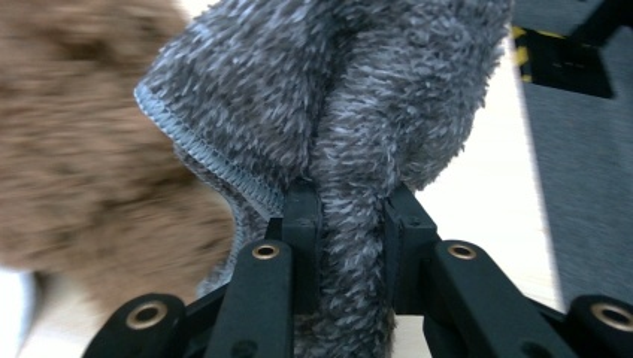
1. How big is the depth gap between pixel column 279, row 66 and pixel column 588, row 327 (m)?
0.024
2. Straight-line distance, pixel column 441, row 279 to pixel column 191, row 63 (m)?
0.075
3. Tell me the distance between pixel column 588, row 327 and pixel column 263, row 82. Give it in m.
0.081
4. distance from camera to pixel column 354, row 21 (m)?
0.083
5. Estimate how far pixel column 279, row 66 lies from pixel column 354, row 21 in the physical scene. Give it in m.
0.023
6. Estimate the extra distance from the camera to pixel column 632, row 129 compared with pixel column 191, row 63. Give it in m.
1.049
7. Depth to pixel column 263, row 82, please. Give it in m.
0.080
8. How far off is pixel column 441, row 279 from whoever took this picture (m)?
0.067
